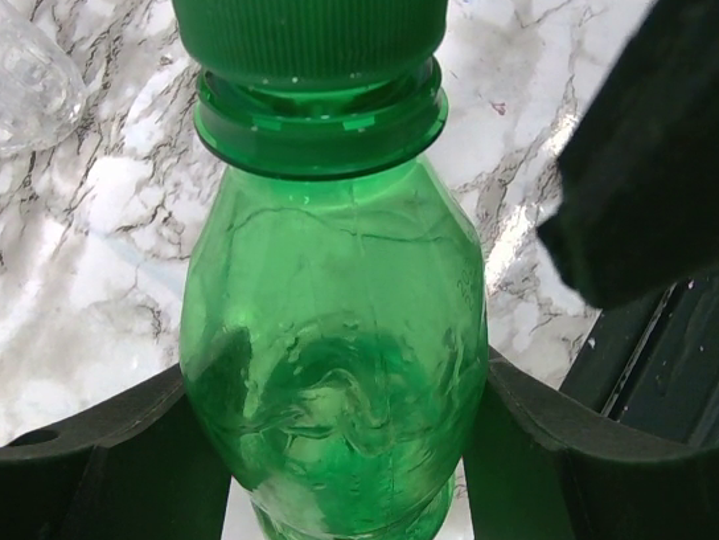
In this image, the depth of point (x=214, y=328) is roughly 8.1 centimeters.
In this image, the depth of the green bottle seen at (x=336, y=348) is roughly 7.4 centimeters.
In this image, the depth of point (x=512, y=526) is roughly 8.4 centimeters.
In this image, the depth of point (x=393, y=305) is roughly 7.5 centimeters.
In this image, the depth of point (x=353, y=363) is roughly 7.5 centimeters.
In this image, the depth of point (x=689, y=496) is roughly 4.2 centimeters.
